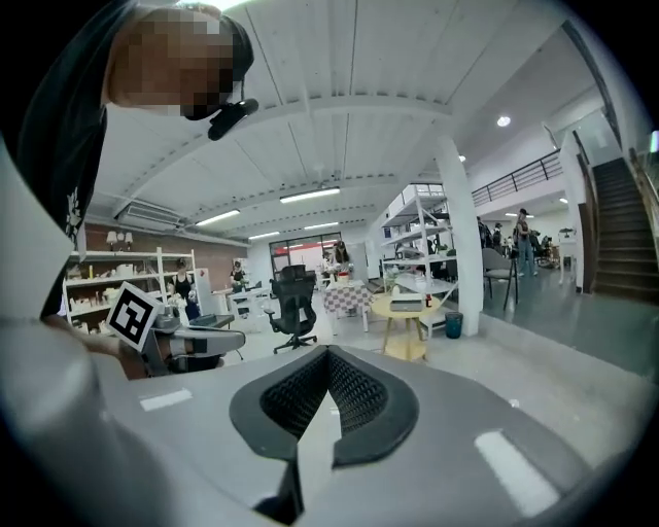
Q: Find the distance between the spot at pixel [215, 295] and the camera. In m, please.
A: Somewhere near 3.984 metres.
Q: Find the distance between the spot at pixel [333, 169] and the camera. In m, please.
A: Somewhere near 2.628 metres.
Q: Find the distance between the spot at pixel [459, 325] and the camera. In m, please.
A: Somewhere near 1.532 metres.
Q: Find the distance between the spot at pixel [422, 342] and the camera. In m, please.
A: Somewhere near 1.313 metres.
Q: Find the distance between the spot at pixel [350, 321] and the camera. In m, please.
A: Somewhere near 2.848 metres.
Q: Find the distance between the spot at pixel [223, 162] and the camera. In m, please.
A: Somewhere near 1.816 metres.
